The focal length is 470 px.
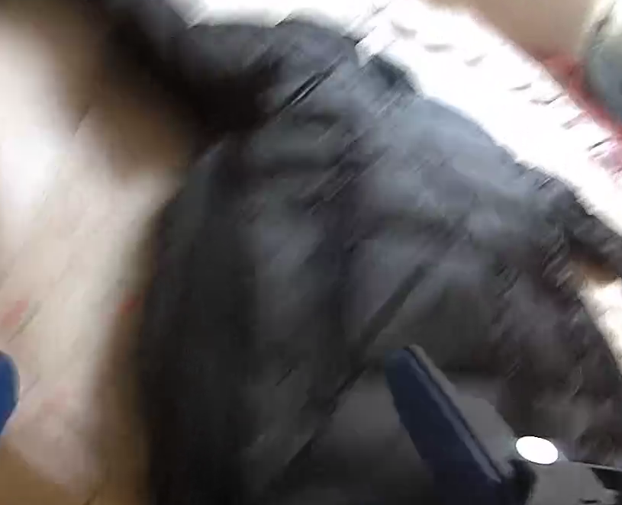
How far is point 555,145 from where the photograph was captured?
3.135 feet

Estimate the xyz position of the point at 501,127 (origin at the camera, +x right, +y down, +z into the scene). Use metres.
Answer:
(0.364, -0.222, 0.810)

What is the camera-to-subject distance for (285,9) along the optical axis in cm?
67.3

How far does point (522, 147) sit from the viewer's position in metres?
0.811

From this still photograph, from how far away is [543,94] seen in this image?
3.567 ft

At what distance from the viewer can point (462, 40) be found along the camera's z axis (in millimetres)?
982

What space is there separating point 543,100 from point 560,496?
4.043ft

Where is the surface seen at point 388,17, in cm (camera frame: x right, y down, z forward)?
(17.6, -46.4, 86.2)

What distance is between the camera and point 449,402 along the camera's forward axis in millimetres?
96

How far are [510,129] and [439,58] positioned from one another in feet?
0.673

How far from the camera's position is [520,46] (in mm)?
1320

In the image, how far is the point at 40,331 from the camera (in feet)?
0.703

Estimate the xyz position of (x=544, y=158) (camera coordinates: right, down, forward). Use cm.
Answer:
(47.8, -17.5, 85.3)

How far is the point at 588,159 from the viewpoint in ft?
3.470

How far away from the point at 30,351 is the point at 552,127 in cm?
118.1
